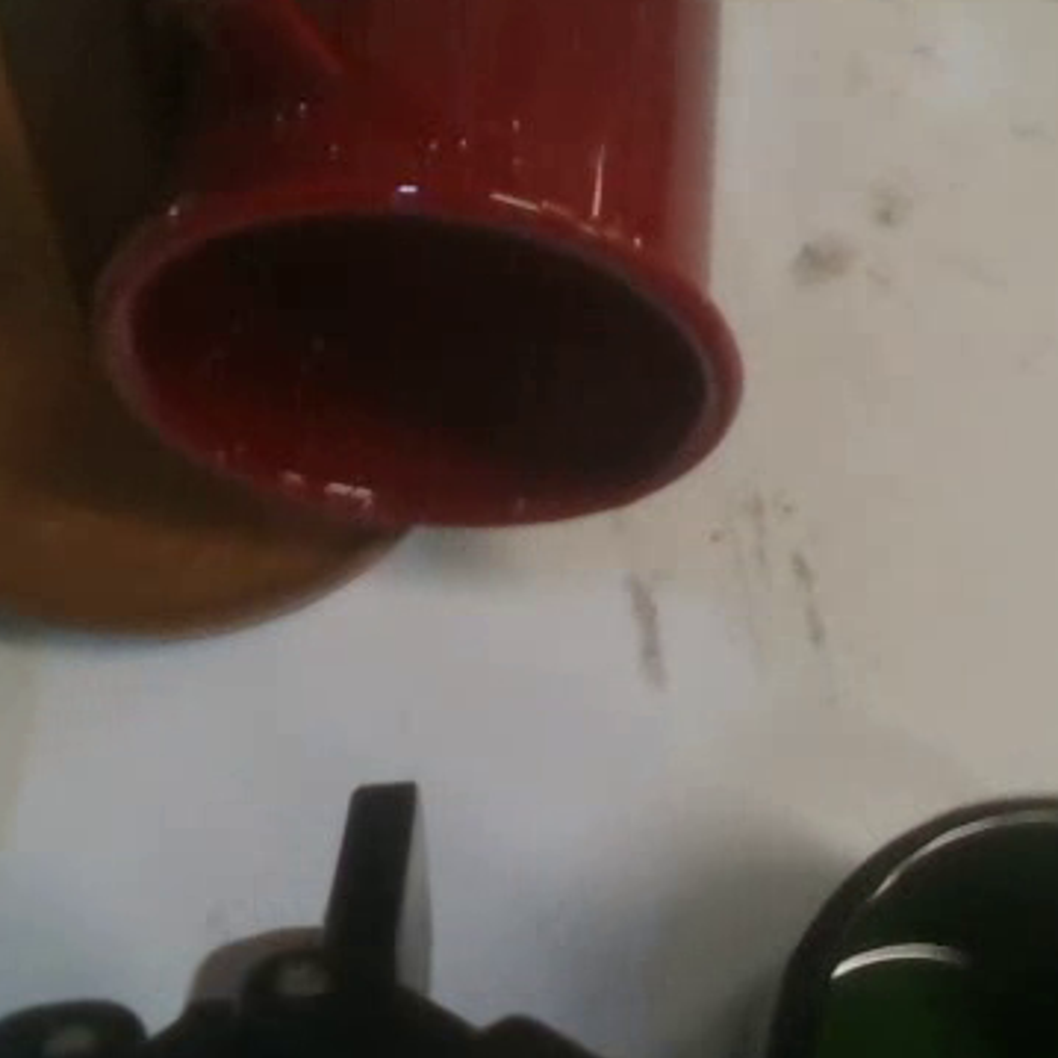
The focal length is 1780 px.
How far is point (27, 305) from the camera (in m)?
0.350
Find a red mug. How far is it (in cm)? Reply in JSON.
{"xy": [414, 302], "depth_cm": 33.0}
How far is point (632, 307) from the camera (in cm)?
29.6
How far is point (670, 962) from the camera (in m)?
0.326
